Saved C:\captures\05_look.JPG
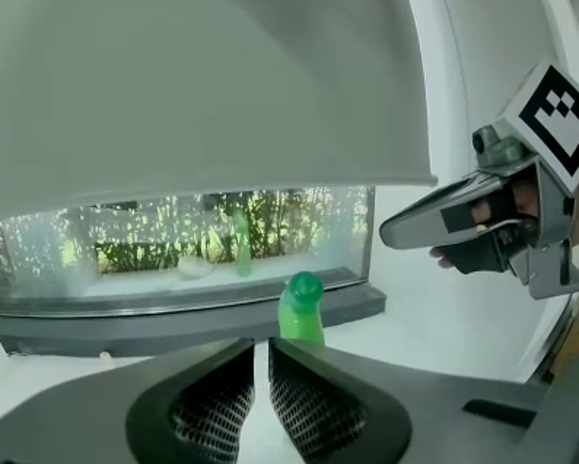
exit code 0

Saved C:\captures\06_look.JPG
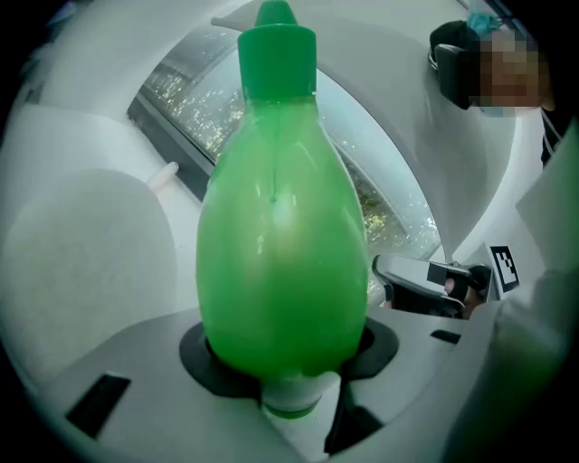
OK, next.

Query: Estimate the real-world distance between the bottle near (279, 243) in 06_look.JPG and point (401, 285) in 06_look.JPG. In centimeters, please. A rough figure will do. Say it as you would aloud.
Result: Fourteen centimetres
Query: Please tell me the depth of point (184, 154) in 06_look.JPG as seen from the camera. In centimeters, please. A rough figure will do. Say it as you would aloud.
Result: Twenty-two centimetres
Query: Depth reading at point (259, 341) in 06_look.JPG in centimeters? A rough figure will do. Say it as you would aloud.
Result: Five centimetres
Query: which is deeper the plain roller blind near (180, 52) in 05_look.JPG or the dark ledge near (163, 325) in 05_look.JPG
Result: The dark ledge
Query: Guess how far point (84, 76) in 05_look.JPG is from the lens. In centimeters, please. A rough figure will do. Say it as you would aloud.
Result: Sixteen centimetres
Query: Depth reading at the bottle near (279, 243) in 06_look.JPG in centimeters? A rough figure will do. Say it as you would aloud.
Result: Five centimetres
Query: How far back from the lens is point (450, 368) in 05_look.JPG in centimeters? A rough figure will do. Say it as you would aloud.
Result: Thirty-four centimetres
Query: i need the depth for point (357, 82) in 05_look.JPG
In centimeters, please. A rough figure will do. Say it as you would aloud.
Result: Twenty-six centimetres
